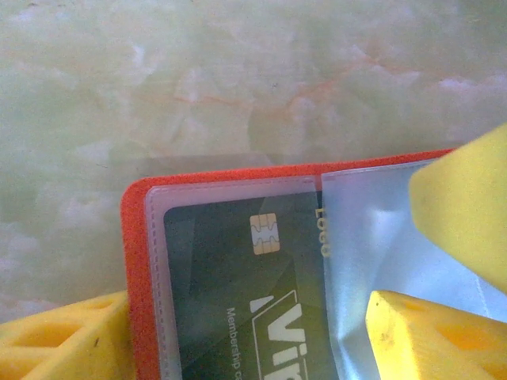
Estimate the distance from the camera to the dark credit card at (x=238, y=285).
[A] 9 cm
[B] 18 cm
A
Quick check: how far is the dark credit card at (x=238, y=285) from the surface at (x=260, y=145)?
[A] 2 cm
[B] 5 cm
B
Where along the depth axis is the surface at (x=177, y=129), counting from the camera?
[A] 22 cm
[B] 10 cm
B
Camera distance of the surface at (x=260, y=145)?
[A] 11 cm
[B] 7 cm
A
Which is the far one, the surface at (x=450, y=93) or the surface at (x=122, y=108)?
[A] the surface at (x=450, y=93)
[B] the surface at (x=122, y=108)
A
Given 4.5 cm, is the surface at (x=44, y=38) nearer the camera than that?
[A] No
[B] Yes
A
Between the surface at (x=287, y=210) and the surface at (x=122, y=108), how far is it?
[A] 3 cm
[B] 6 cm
B
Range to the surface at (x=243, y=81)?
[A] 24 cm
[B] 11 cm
B
